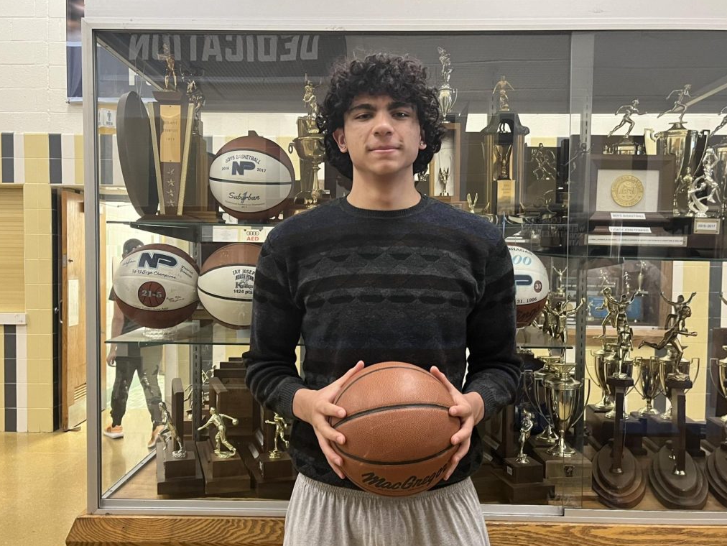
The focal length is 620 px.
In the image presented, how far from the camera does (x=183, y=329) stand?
1918mm

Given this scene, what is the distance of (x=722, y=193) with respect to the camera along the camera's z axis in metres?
1.98

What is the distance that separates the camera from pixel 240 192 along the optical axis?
6.18 feet

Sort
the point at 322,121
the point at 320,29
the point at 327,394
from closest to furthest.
1. the point at 327,394
2. the point at 322,121
3. the point at 320,29

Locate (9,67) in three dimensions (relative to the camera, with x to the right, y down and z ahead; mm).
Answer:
(-2639, -1528, 4644)

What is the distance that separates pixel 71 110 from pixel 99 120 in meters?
3.31

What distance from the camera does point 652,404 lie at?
2043 mm

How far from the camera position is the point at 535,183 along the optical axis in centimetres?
199

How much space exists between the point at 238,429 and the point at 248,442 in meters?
0.05

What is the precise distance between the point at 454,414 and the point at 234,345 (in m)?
0.97

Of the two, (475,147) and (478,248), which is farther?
(475,147)

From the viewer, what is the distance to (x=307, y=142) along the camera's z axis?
1.94m

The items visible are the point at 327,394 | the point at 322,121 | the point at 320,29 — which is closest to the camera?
the point at 327,394

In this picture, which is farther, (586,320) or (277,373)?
(586,320)

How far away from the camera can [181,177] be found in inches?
75.7

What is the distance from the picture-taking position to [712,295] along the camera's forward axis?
2.02 metres

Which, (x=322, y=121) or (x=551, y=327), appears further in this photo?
(x=551, y=327)

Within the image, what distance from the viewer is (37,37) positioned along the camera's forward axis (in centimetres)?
463

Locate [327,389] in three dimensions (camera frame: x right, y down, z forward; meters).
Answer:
(-0.07, 0.22, 1.17)

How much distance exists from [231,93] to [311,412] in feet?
3.83

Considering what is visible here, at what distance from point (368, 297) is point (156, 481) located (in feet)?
3.40

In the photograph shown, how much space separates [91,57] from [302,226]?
901 millimetres

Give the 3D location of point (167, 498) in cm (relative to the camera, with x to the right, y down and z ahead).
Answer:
(-59, 67, 182)
